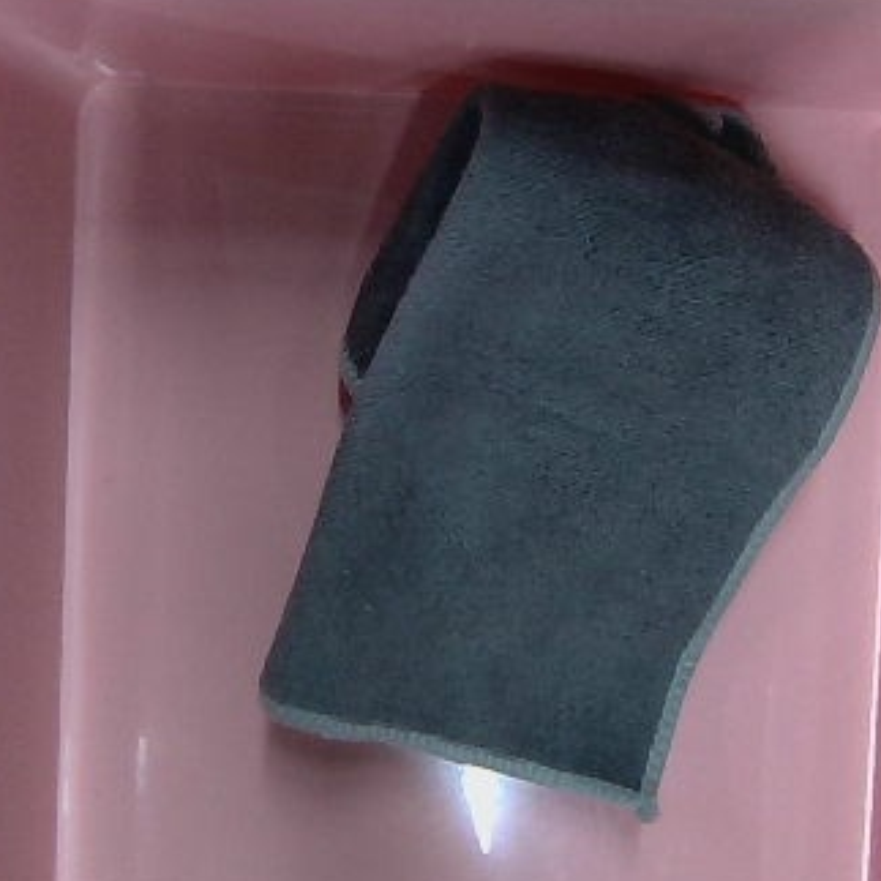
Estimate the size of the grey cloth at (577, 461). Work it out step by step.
Physical span ≈ 17.2 cm
Edges: (499, 768), (669, 105)
Span in the image = √((669 − 499)² + (768 − 105)²) = 684 px
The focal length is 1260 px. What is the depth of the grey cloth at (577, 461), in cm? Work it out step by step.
Depth = focal length × physical span ÷ span in the image = 1260 × 17.2 ÷ 684 = 31.7 cm
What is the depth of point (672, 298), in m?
0.304
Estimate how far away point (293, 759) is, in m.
0.347
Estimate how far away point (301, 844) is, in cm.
34.8
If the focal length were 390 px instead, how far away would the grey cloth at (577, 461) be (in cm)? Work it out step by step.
Depth = focal length × physical span ÷ span in the image = 390 × 17.2 ÷ 684 = 9.8 cm
